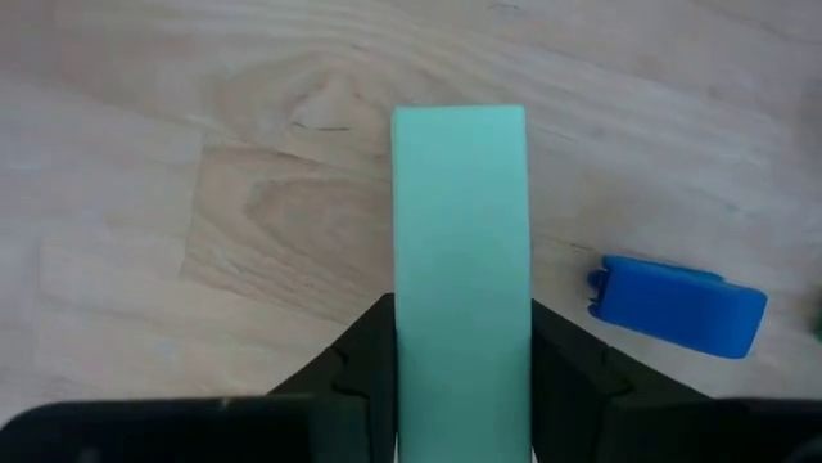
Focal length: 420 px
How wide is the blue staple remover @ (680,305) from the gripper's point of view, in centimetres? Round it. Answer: approximately 2 cm
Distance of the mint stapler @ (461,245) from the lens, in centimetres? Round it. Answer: approximately 9 cm
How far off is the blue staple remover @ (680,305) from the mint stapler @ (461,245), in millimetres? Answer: approximately 66 mm
